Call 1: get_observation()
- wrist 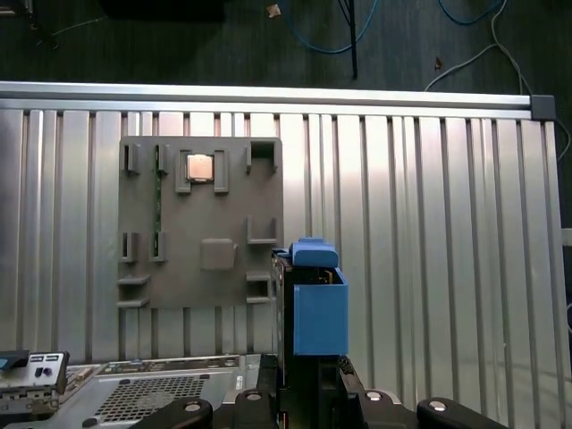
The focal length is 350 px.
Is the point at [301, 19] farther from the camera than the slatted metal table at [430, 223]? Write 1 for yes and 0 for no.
1

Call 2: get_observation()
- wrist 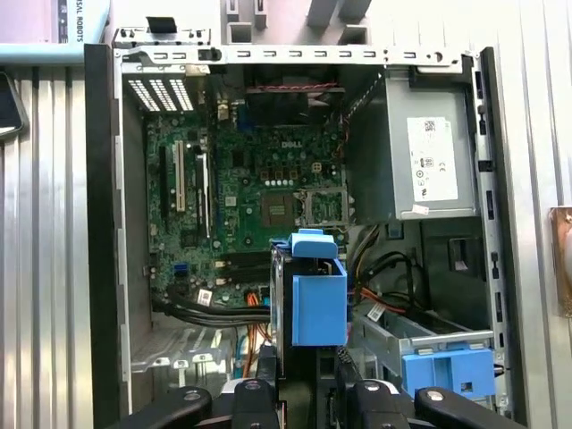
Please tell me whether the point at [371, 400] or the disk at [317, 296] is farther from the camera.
The disk at [317, 296].

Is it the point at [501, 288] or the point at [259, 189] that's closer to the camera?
The point at [501, 288].

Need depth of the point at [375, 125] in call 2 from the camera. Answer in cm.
About 35.4 centimetres.

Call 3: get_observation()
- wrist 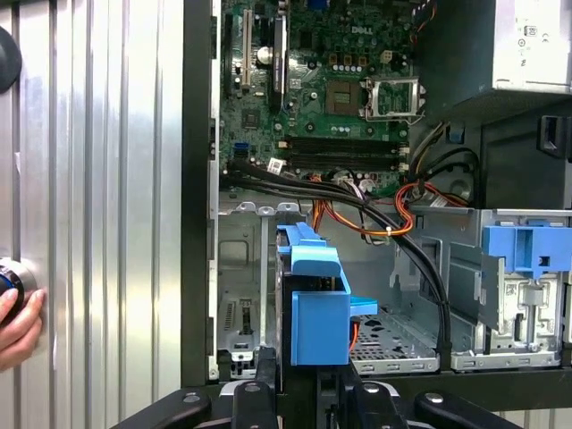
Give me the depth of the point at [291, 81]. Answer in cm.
About 42.1 centimetres.

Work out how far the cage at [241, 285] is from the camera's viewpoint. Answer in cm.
About 43.7 centimetres.

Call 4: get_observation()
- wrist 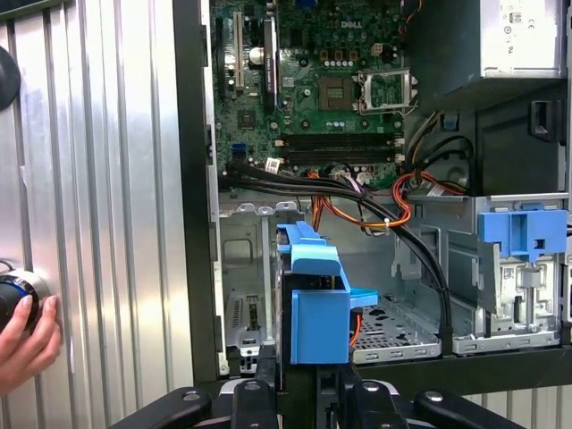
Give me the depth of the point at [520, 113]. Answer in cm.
About 38.7 centimetres.

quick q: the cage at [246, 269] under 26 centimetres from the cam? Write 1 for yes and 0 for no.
0

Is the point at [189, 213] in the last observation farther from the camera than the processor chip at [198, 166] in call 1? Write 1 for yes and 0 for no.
0

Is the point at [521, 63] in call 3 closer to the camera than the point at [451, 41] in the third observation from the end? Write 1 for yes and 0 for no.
1

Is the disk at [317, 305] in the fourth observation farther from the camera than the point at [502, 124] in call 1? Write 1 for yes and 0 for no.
0

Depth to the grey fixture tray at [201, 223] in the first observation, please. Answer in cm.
About 44.7 centimetres.

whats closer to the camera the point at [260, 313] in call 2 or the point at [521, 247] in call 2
The point at [260, 313] in call 2.

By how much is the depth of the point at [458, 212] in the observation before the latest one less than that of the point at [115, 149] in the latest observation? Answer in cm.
9.7 centimetres.

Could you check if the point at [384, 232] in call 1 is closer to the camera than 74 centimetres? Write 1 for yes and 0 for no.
1

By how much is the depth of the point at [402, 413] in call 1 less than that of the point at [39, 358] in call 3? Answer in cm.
31.7 centimetres.

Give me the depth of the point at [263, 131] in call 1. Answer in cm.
About 47.2 centimetres.

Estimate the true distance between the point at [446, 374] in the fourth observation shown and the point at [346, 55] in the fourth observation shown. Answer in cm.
About 36.4 centimetres.

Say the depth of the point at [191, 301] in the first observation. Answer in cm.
About 44.1 centimetres.

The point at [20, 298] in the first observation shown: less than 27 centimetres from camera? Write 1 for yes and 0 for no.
0

